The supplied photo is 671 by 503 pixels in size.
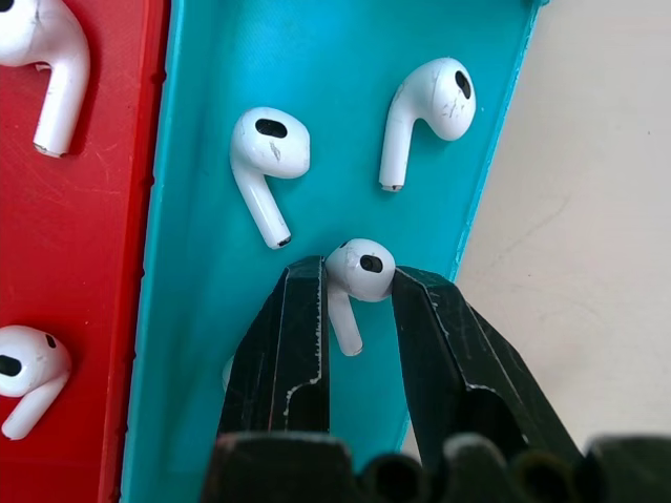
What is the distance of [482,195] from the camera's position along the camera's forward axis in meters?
0.112

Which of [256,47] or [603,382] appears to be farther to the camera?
[603,382]

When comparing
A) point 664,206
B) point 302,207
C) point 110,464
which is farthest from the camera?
point 664,206

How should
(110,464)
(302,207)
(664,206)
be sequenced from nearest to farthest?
(110,464) < (302,207) < (664,206)

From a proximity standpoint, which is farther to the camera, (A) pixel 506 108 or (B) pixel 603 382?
(B) pixel 603 382

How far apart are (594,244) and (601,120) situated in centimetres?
3.6

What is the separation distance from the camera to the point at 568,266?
0.124 m

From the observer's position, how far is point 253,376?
62 mm

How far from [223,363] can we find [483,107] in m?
0.092

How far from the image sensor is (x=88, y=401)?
0.105 m

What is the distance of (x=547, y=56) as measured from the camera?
0.104 m

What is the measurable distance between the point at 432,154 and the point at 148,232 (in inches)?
2.74

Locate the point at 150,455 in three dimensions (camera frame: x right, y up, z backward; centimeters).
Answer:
(-4.1, -4.6, -9.1)

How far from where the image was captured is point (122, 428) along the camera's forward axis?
0.260 feet

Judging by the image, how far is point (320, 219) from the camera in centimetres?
10.3

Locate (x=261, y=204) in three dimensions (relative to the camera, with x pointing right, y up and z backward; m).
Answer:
(-0.017, 0.011, -0.093)

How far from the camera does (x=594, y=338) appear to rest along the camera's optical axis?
13.3cm

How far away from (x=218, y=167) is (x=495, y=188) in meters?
0.072

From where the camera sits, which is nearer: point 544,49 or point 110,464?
point 110,464

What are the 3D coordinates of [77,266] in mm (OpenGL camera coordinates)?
(-62, -4, -97)

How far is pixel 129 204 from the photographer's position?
0.066 metres

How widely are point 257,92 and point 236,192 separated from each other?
23 mm

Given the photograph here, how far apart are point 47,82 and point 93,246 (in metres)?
0.036
